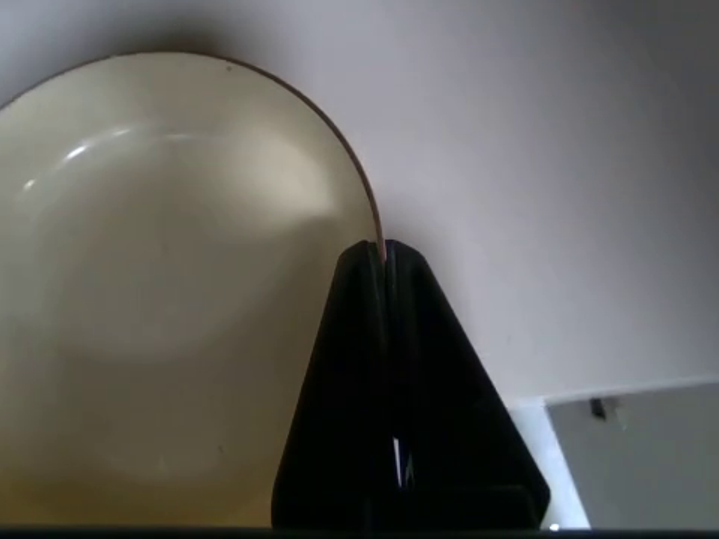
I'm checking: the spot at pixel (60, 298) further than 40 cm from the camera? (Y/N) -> N
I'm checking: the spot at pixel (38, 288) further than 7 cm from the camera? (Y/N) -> Y
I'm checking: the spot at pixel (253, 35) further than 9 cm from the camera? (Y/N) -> Y
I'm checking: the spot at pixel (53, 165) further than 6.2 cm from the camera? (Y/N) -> Y
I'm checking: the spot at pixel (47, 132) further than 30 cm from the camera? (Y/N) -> N
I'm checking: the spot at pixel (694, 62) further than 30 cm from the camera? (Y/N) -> N
